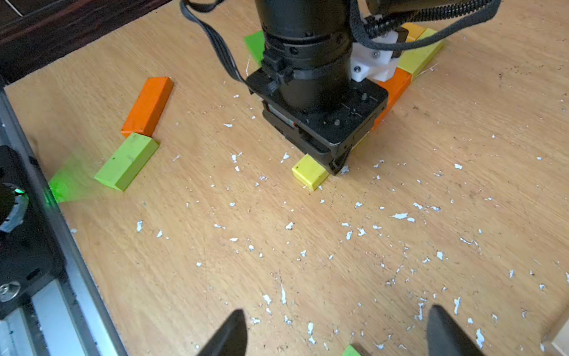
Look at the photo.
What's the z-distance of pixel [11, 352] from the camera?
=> Pixel [11, 352] sits about 27.8 cm away.
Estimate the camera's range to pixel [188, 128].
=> It's roughly 37.0 cm from the lens.
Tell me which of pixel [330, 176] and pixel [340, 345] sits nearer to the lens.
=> Closer: pixel [340, 345]
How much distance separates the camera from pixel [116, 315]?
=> The camera is 27.7 cm from pixel [116, 315].
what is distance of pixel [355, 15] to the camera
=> Around 15.9 cm.
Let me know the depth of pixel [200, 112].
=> 37.9 cm.
